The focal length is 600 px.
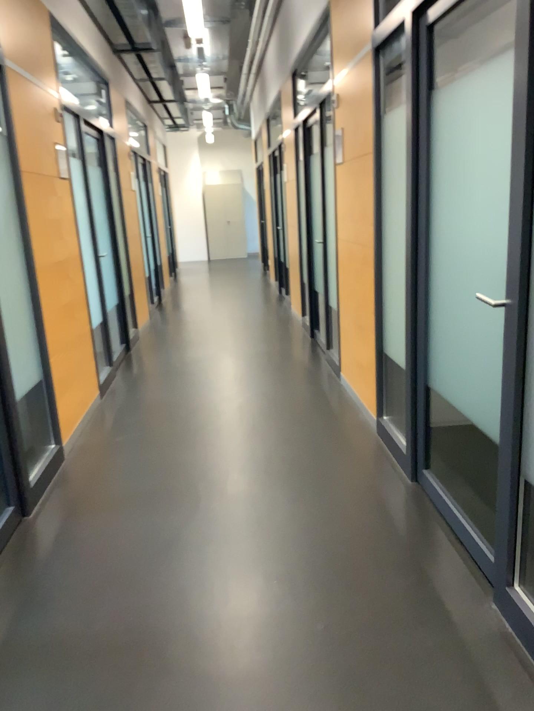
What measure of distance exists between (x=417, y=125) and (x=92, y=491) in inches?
88.9

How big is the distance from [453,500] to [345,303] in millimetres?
1641

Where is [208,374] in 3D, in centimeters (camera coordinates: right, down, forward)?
(-48, 18, 488)

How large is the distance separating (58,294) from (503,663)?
2906 mm

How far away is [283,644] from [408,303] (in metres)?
1.58

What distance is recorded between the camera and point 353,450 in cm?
330

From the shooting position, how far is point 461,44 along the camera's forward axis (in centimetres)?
327

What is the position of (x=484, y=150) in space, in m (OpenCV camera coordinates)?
(0.68, -0.65, 1.89)

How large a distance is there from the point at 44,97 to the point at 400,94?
2.18m

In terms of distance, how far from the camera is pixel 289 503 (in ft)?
9.04

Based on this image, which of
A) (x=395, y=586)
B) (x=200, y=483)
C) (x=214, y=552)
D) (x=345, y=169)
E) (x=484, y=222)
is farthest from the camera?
(x=345, y=169)

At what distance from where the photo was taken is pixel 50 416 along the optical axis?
313cm

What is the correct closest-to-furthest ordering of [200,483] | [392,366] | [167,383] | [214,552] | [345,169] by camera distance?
[214,552]
[200,483]
[392,366]
[345,169]
[167,383]

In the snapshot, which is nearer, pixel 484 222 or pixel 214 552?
pixel 484 222

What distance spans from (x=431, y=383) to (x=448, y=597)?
0.95 m

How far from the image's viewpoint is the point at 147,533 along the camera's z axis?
256 centimetres

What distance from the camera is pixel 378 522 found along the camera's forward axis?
255 centimetres

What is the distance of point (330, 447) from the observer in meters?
3.36

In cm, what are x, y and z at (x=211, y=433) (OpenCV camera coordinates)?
(-35, 49, 366)

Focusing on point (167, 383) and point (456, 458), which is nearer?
point (456, 458)

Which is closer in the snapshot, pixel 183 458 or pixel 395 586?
pixel 395 586

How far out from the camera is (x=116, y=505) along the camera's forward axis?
9.24 feet

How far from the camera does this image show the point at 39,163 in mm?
3467
